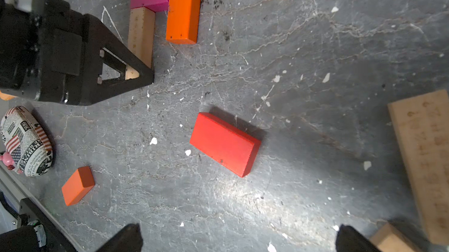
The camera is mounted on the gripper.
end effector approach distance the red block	8 cm
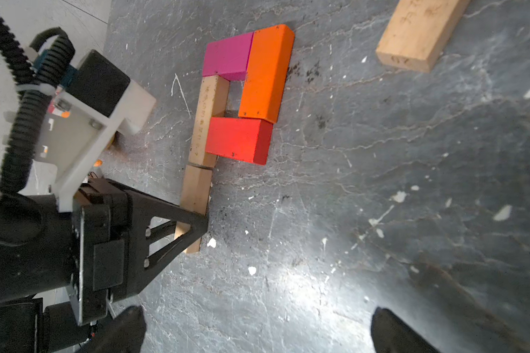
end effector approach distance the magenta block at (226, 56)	16 cm
